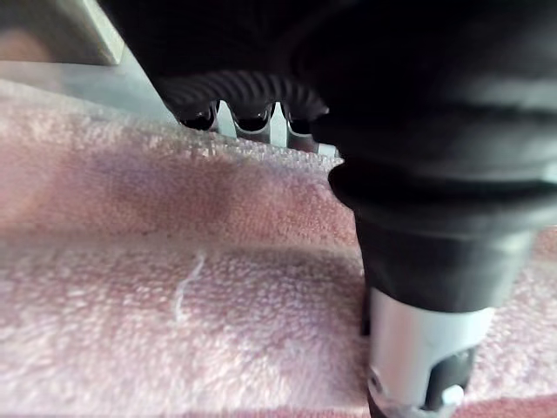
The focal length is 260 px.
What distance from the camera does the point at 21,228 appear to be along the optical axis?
0.109m

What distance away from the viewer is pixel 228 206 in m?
0.104

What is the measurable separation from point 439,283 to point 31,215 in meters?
0.154

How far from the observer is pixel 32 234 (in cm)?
10.8

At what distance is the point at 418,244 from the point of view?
61 mm

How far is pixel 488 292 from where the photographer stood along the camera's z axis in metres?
0.064

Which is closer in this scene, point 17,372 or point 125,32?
point 125,32

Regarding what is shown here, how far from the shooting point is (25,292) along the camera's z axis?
0.323 feet

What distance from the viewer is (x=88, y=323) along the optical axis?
0.321 feet

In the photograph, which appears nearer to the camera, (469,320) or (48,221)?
(469,320)

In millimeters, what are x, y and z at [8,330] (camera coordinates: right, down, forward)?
(-99, 40, 92)

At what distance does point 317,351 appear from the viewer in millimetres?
101

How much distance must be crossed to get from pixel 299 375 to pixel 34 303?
0.103 meters

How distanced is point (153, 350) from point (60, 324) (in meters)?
0.036

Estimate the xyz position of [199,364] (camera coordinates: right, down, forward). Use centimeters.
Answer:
(-3.2, 5.4, 9.7)

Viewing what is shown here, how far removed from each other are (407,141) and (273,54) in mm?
38

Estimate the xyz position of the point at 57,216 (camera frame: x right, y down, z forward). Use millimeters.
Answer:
(-96, -1, 111)

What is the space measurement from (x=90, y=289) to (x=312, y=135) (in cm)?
10.2

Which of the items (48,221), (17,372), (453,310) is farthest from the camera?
(48,221)

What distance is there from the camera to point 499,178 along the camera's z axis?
2.06 inches

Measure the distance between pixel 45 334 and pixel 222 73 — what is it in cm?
11.0

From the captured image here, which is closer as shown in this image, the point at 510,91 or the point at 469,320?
the point at 510,91

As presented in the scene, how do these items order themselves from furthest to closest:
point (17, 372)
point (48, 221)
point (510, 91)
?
point (48, 221) > point (17, 372) > point (510, 91)
